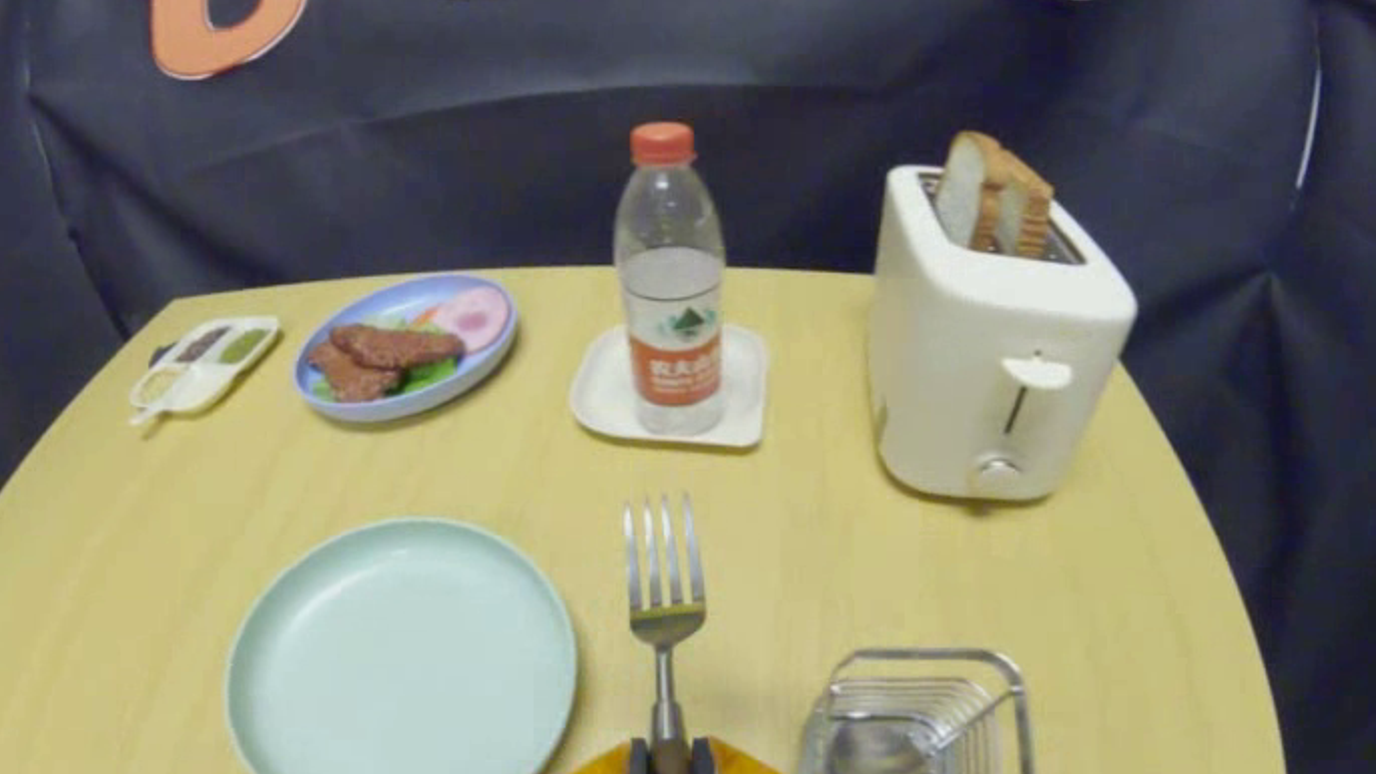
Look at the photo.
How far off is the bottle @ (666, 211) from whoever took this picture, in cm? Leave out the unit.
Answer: 32.0
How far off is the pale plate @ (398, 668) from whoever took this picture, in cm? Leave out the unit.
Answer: 32.0
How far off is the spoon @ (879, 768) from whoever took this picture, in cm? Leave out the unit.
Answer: 25.8
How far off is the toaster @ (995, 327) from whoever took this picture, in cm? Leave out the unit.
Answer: 29.3
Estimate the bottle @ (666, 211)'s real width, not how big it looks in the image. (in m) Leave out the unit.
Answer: 0.058
